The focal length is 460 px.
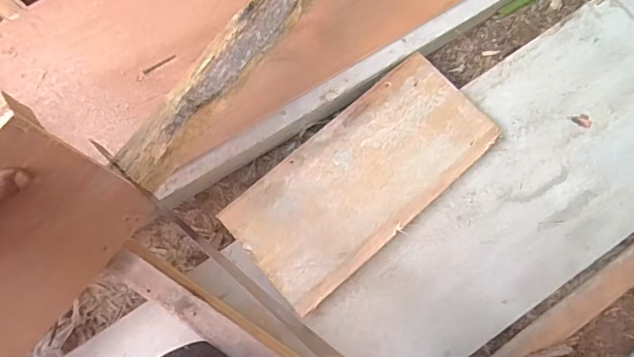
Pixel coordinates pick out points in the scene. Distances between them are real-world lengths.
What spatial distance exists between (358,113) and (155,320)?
1.288 ft

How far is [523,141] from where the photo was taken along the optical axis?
63.2 cm

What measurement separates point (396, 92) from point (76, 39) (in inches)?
18.52

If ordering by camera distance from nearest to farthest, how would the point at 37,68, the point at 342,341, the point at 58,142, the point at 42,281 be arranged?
1. the point at 58,142
2. the point at 42,281
3. the point at 342,341
4. the point at 37,68

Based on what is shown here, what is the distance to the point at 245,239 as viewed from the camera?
61.7cm

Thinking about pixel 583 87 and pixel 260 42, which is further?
pixel 583 87

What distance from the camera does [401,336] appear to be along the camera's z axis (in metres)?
0.593

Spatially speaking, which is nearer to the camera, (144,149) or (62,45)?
(144,149)

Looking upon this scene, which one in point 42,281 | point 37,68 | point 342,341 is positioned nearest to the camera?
point 42,281

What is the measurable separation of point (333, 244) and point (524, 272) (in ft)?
0.859

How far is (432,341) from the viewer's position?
1.950 ft

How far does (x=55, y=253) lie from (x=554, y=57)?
0.688 meters

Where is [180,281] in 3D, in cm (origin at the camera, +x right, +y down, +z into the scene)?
(-17.0, 12.8, 57.5)

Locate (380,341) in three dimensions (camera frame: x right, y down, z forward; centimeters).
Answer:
(8.2, 21.2, 59.1)

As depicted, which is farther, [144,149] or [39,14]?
[39,14]

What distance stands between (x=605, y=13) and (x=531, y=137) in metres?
0.221

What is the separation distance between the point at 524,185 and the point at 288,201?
0.327 m

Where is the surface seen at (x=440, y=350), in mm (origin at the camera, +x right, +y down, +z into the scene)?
(162, 225, 593)

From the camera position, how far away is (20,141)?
41.1 cm

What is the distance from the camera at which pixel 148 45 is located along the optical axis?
2.185 feet

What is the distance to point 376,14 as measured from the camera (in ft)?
2.227

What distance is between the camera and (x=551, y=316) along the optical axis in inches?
23.92

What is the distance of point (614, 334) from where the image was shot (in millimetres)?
606
